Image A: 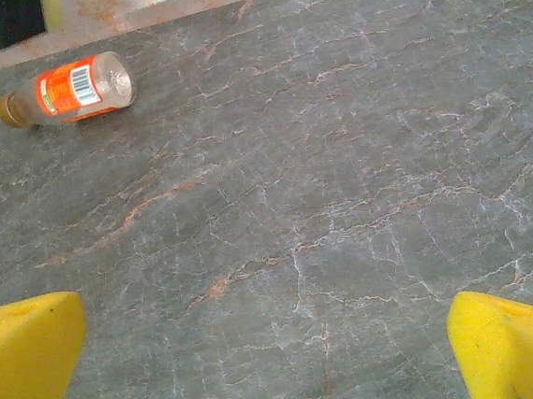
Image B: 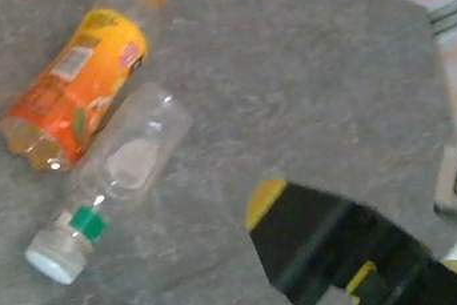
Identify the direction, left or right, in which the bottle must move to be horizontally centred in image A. right
